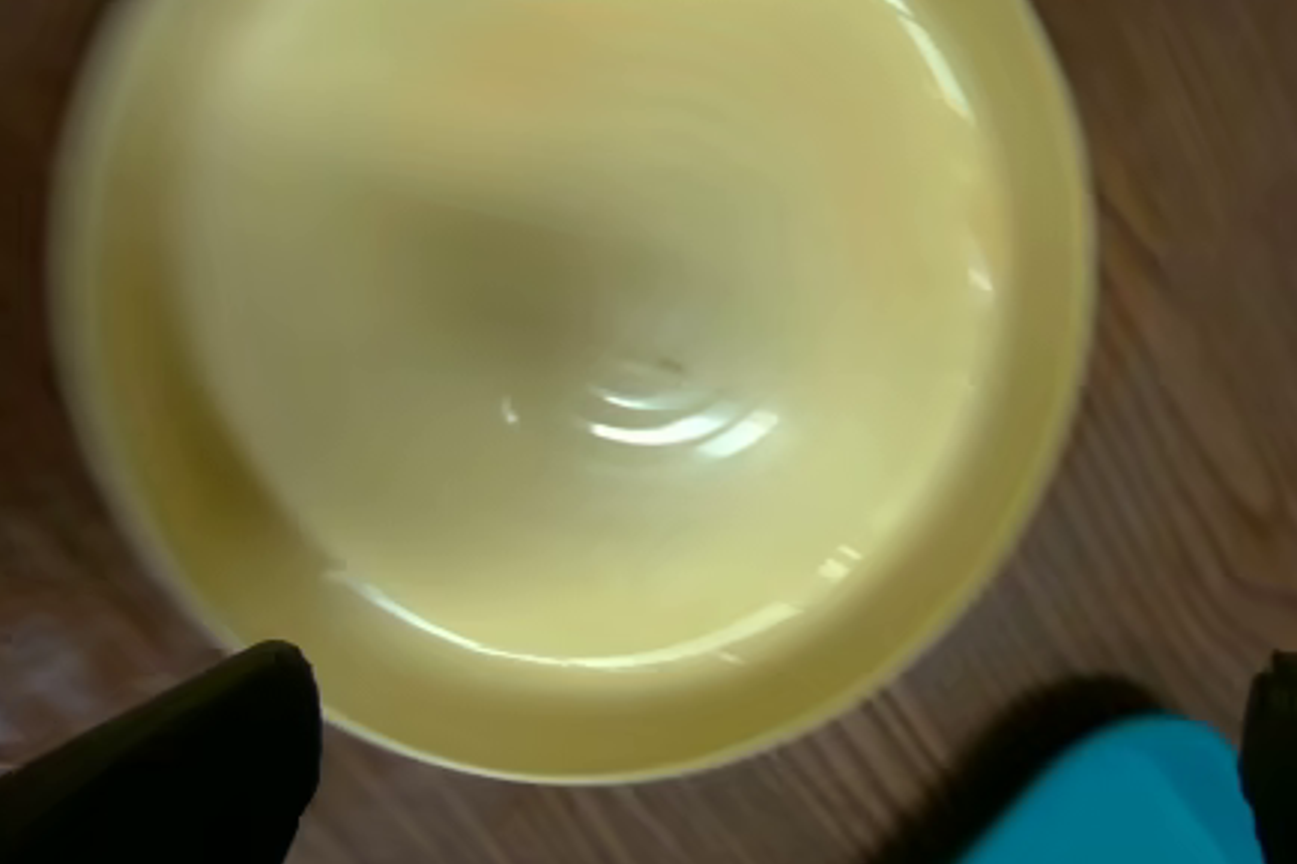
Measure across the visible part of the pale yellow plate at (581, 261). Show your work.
True size ≈ 21.3 cm
Edge pixels: (52, 297), (1092, 297)
Size in pixels = 1092 - 52 = 1040 px
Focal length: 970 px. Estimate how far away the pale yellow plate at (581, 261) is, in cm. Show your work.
Depth = focal length * true size / size in pixels = 970 * 21.3 / 1040 = 19.9 cm
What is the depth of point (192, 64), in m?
0.167
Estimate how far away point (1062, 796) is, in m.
0.260
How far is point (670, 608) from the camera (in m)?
0.212
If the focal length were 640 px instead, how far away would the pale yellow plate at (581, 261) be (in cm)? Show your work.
Depth = focal length * true size / size in pixels = 640 * 21.3 / 1040 = 13.1 cm
